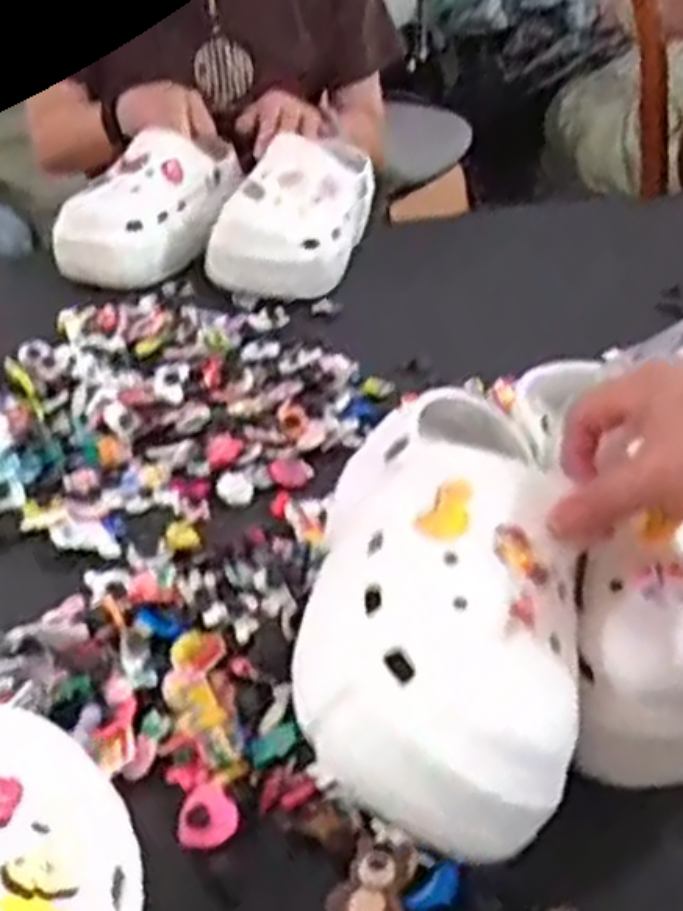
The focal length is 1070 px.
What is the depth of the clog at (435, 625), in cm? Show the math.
Edges: (499, 410), (391, 826)
Real size ≈ 19.4 cm
Size in the image = √((499 − 391)² + (826 − 410)²) = 430 px
Distance from the camera = focal length × real size ÷ size in the image = 1070 × 19.4 ÷ 430 = 48.3 cm
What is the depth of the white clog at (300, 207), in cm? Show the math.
Edges: (329, 138), (257, 298)
Real size ≈ 16.1 cm
Size in the image = √((329 − 257)² + (298 − 138)²) = 175 px
Distance from the camera = focal length × real size ÷ size in the image = 1070 × 16.1 ÷ 175 = 98.4 cm
